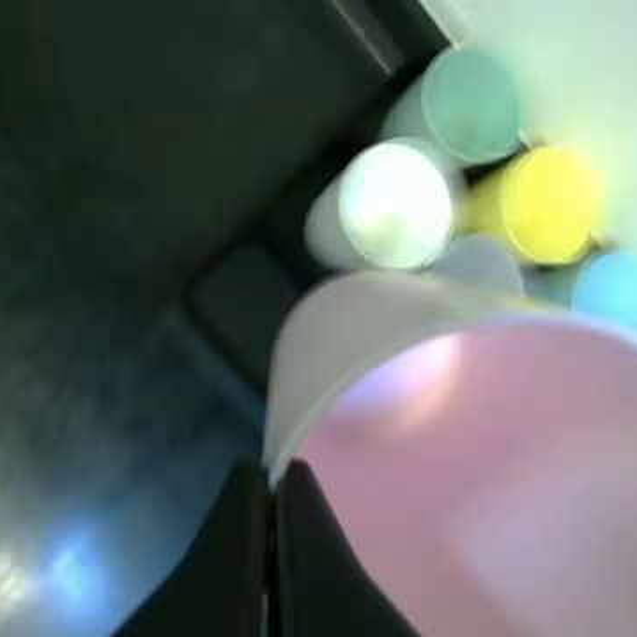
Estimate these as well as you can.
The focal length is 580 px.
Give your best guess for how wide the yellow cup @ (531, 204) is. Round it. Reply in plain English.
A gripper closing on the yellow cup @ (531, 204) needs an opening of about 8 cm.
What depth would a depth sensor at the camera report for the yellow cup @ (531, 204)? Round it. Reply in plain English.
Seen from the camera, the yellow cup @ (531, 204) lies at a depth of 36 cm.
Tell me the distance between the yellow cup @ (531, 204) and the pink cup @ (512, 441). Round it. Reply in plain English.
The yellow cup @ (531, 204) and the pink cup @ (512, 441) sit about 27 cm from each other.
